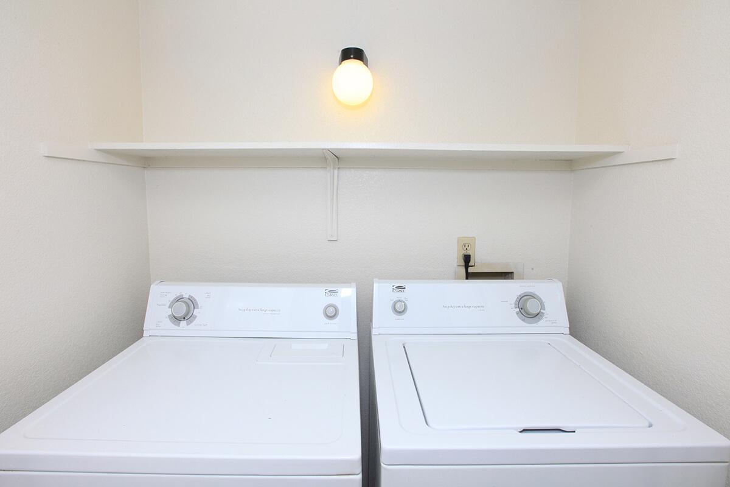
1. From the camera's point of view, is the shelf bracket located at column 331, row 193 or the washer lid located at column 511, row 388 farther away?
the shelf bracket
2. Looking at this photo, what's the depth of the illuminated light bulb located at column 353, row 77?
4.5 ft
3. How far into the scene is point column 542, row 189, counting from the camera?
5.1 ft
